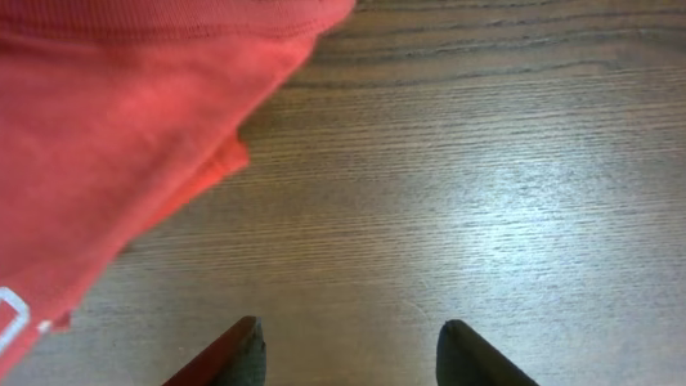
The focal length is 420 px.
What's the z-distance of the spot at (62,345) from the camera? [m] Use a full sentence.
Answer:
In camera coordinates, the spot at (62,345) has a depth of 0.238 m.
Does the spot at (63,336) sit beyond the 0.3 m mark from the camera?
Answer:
Nope
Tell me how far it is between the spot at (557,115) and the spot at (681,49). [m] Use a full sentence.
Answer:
The vector from the spot at (557,115) to the spot at (681,49) has a length of 0.053 m.
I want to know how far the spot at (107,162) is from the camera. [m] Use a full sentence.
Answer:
Looking through the camera, the spot at (107,162) is about 0.179 m away.
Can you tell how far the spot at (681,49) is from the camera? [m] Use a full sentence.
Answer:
From the viewpoint of this photo, the spot at (681,49) is 0.166 m away.
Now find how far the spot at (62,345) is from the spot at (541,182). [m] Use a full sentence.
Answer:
The straight-line distance between the spot at (541,182) and the spot at (62,345) is 0.271 m.
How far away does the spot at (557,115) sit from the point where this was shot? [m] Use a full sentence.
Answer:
Measured from the camera, the spot at (557,115) is 0.179 m away.
